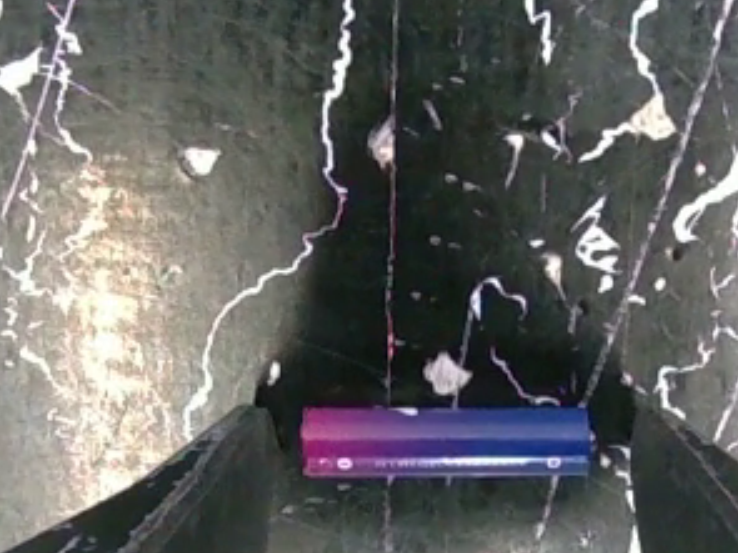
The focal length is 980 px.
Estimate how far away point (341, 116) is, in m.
0.143
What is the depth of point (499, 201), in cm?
14.6
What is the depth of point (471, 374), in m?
0.152
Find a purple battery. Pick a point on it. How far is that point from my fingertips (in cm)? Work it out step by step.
Where the fingertips would meet: pixel (456, 438), depth ≈ 14.9 cm
Purple battery: pixel (348, 444), depth ≈ 14.4 cm
Forward = object depth - fingertip depth = 14.4 - 14.9 = -0.5 cm
Right of the fingertips ≈ -1.6 cm
Down from the fingertips ≈ 0.0 cm
Total distance = sqrt(forward^2 + right^2 + down^2) = sqrt((-0.5)^2 + (-1.6)^2 + 0.0^2) = 1.7 cm
